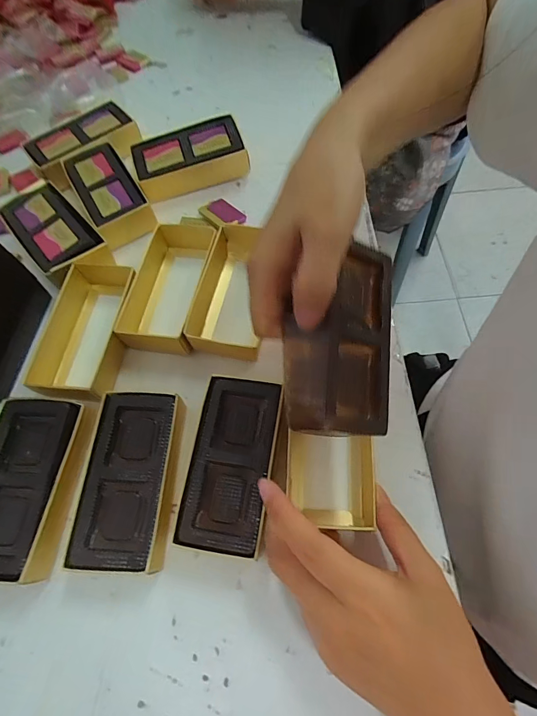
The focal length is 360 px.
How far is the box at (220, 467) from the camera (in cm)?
25.7
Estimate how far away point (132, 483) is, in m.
0.241
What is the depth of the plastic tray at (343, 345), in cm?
20.6
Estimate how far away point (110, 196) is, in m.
0.360
